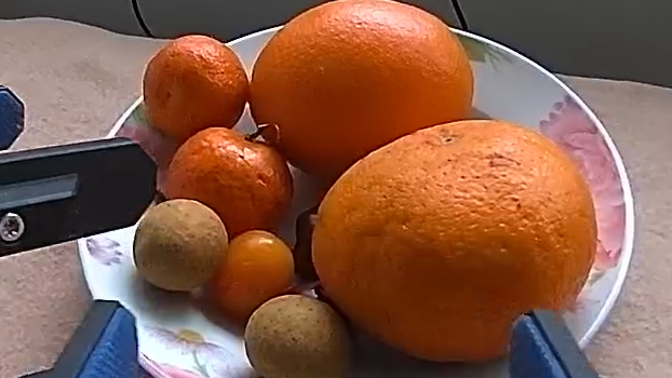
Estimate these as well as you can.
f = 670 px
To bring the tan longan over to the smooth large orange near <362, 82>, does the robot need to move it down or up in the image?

Up.

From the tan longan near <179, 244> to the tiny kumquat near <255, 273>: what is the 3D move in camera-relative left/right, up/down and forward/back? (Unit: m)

Right: 0.020 metres; down: 0.010 metres; forward: 0.009 metres.

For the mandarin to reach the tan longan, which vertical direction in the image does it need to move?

Down.

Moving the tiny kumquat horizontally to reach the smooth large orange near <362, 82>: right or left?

Right.

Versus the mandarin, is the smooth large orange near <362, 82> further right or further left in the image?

Right.

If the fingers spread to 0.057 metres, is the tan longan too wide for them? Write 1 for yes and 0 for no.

0

